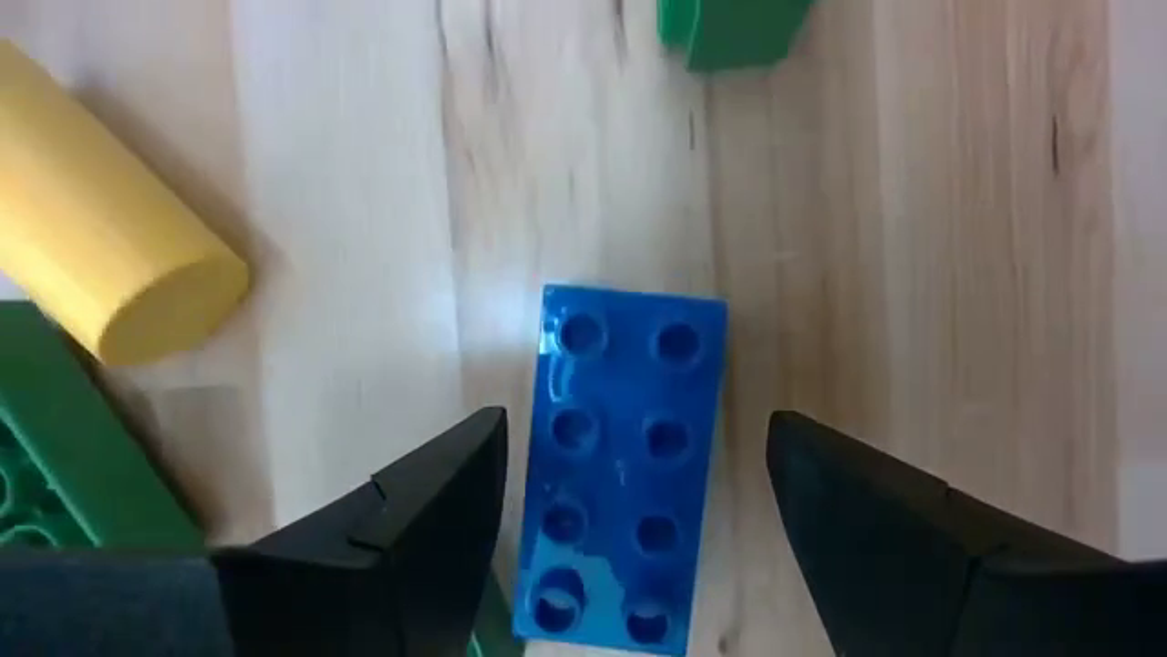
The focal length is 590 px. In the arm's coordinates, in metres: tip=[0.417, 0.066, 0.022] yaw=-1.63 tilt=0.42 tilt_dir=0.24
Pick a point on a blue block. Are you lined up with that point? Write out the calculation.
Blue block: pixel (620, 464)
Spot straight below the gripper: (642, 437)
Error right in the image ≈ -0.004 m
Error up in the image ≈ -0.004 m
Image right, in the arm's axes = (cos(yaw), sin(yaw)) = (cos(-1.63), sin(-1.63)) = (-0.059, -0.998)
Image up, in the arm's axes = (-sin(yaw), cos(yaw)) = (0.998, -0.059)
Move = error right × image right + error up × image up = -0.004 × (-0.059, -0.998) + (-0.004) × (0.998, -0.059) = (-0.004, 0.004) m
Target = tip + move = (0.417, 0.066) + (-0.004, 0.004) = (0.413, 0.070) m
Length of the move = √((-0.004)² + 0.004²) = 0.006 m
Lined up (within 0.02 m)? 0.006 < 0.02, so yes
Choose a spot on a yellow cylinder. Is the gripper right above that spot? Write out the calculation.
Yellow cylinder: pixel (119, 274)
Spot straight below the gripper: (642, 437)
Error right in the image ≈ -0.087 m
Error up in the image ≈ 0.029 m
Image right, in the arm's axes = (cos(yaw), sin(yaw)) = (cos(-1.63), sin(-1.63)) = (-0.059, -0.998)
Image up, in the arm's axes = (-sin(yaw), cos(yaw)) = (0.998, -0.059)
Move = error right × image right + error up × image up = -0.087 × (-0.059, -0.998) + 0.029 × (0.998, -0.059) = (0.034, 0.085) m
Target = tip + move = (0.417, 0.066) + (0.034, 0.085) = (0.451, 0.151) m
Length of the move = √(0.034² + 0.085²) = 0.092 m
Lined up (within 0.02 m)? 0.092 ≥ 0.02, so no
